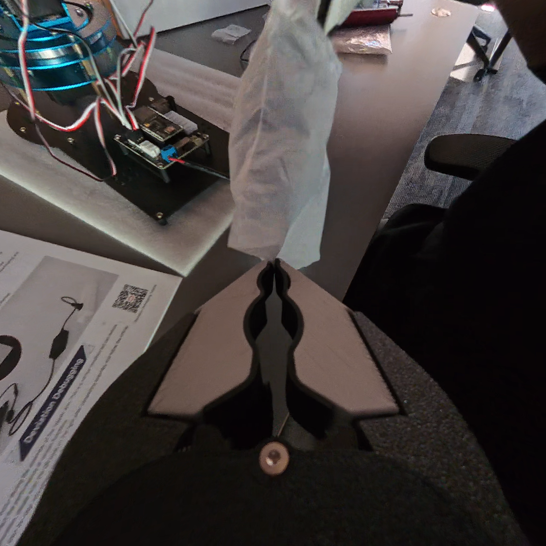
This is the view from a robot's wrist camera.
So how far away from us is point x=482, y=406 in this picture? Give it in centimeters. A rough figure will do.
around 18 cm
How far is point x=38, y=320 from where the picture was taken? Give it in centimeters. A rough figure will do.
around 20 cm
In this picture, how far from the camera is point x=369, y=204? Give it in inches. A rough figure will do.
around 10 in
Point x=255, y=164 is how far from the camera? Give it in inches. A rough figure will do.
around 6 in
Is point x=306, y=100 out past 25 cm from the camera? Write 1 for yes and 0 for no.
0
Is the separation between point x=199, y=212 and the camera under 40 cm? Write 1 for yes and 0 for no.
1
